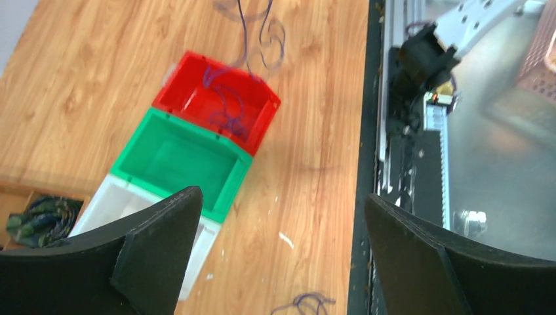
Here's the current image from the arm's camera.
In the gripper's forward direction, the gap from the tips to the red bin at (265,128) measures 0.29 metres.
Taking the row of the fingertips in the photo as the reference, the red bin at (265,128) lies above it.
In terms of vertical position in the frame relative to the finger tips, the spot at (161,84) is further up.
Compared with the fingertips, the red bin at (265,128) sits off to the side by 0.04 metres left.
